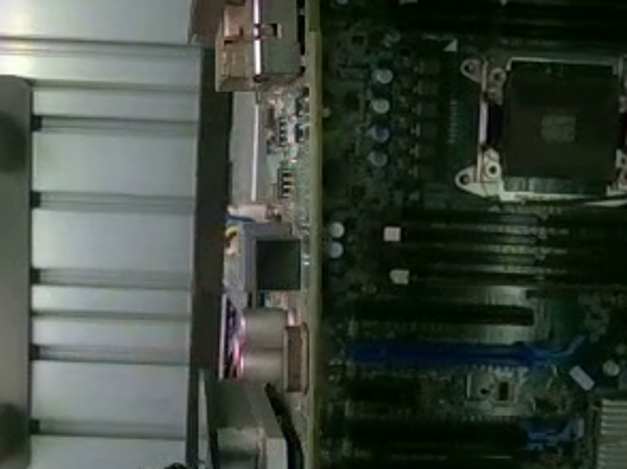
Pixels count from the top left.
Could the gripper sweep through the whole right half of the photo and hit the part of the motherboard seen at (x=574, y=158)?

yes

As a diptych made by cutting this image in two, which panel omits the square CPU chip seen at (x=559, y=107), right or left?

left

